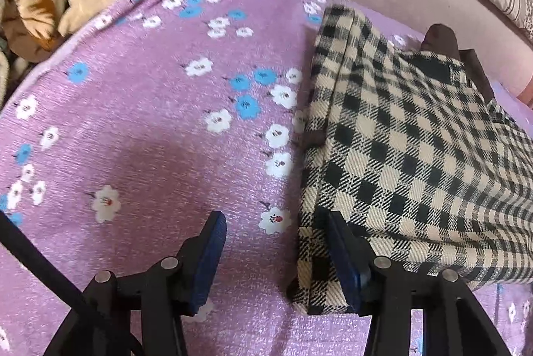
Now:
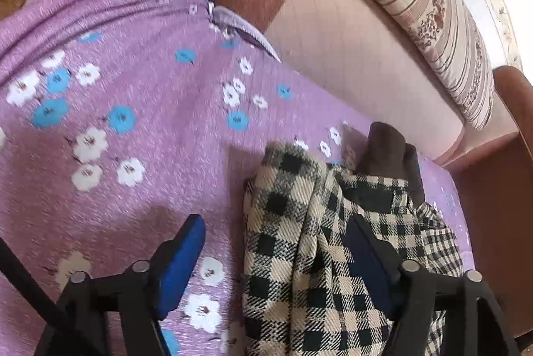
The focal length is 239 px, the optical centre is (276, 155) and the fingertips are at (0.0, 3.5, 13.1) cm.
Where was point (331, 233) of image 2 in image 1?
[383, 68]
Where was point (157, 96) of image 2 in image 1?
[260, 7]
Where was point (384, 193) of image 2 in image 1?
[440, 65]
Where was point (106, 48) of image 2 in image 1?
out of view
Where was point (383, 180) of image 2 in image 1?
[437, 55]
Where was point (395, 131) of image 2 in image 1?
[444, 26]
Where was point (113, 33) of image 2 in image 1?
out of view
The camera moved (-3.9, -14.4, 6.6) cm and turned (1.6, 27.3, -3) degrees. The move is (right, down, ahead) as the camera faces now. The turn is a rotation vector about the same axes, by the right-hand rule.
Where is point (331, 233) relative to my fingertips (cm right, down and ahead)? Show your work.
Match in image 1: (383, 68)
Lens distortion: too large to triangulate
Estimated depth: about 17.7 cm
Right of the camera: about 4.3 cm
Down from the camera: about 6.1 cm
From the fingertips = (right, down, depth) - fingertips = (4.3, 6.1, 17.7) - (0.0, 3.5, 13.1) = (4.3, 2.6, 4.6) cm
Would closing now pinch that exact spot? no
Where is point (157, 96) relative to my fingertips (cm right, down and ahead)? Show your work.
Match in image 1: (260, 7)
Lens distortion: too large to triangulate
Estimated depth: about 17.2 cm
Right of the camera: about -9.7 cm
Down from the camera: about -4.8 cm
From the fingertips = (right, down, depth) - fingertips = (-9.7, -4.8, 17.2) - (0.0, 3.5, 13.1) = (-9.7, -8.3, 4.1) cm
Would closing now pinch that exact spot? no
